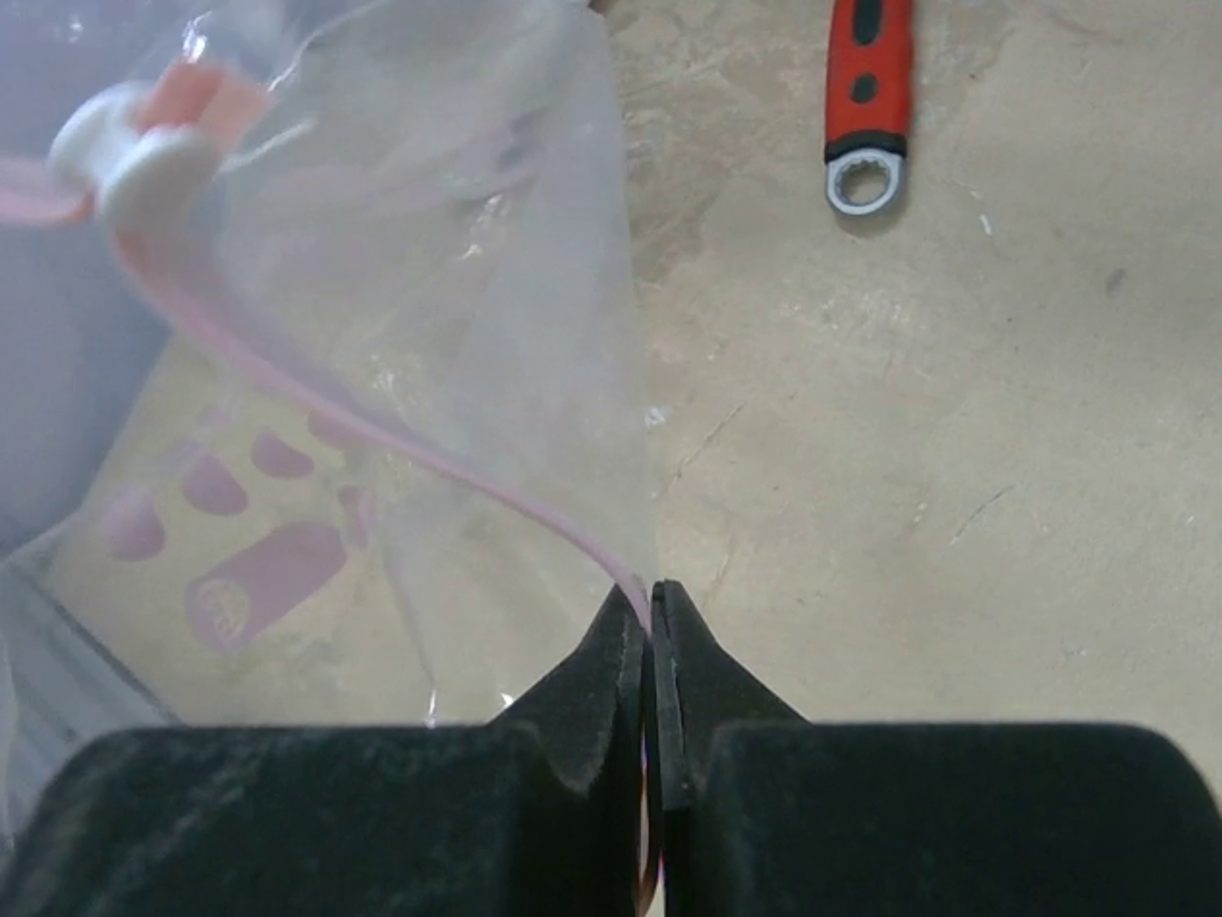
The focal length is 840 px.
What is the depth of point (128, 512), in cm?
49.1
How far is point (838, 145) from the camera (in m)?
0.352
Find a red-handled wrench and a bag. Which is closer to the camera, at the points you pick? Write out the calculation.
Red-handled wrench: pixel (869, 47), depth ~ 35.5 cm
Bag: pixel (238, 468), depth ~ 46.4 cm
Depths: 35.5 < 46.4
Answer: red-handled wrench
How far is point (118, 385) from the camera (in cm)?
51.5
